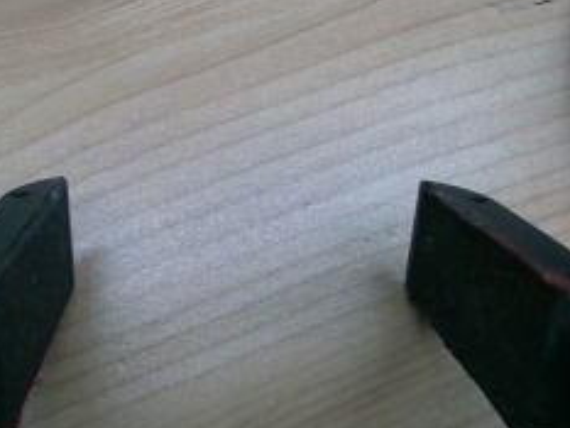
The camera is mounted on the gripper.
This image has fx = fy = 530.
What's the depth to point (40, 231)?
8.9 centimeters.
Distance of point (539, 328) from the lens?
8.7 centimeters.
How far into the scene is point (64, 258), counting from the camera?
11.8 centimeters.
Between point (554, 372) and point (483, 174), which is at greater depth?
Point (483, 174).
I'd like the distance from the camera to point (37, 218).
8.9 centimeters.
